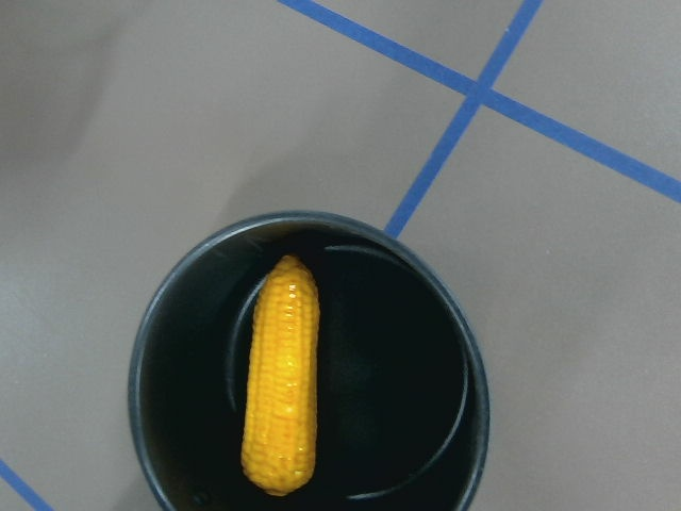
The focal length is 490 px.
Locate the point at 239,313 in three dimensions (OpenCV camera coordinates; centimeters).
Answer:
(-6.5, 3.8, 31.6)

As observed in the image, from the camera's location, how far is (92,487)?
350 mm

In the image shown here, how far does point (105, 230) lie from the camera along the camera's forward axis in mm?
357

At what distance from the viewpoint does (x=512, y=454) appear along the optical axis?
0.279m

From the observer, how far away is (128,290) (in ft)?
1.147

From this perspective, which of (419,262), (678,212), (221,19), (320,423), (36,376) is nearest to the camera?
(419,262)

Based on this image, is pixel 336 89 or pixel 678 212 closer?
pixel 678 212

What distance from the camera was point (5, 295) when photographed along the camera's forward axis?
1.240ft

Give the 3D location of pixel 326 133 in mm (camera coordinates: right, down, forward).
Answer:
(-9, -78, 317)

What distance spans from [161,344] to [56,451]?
0.186 m

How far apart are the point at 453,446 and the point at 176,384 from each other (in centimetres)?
15.9

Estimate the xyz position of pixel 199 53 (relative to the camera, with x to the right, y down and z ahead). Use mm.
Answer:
(-99, -140, 344)

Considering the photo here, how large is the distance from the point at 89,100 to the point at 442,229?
277 millimetres

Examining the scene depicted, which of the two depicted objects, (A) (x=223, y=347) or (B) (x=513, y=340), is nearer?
(B) (x=513, y=340)

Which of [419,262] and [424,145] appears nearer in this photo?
[419,262]

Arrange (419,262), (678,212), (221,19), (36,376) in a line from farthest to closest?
(36,376)
(221,19)
(678,212)
(419,262)

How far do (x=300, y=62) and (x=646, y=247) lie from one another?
0.774 ft

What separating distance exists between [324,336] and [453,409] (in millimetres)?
88

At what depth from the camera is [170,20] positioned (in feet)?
1.154

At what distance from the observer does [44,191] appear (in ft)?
1.223

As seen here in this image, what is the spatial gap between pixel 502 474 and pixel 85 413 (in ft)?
0.941

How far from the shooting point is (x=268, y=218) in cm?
22.6

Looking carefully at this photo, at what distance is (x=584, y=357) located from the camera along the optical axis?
10.69 inches
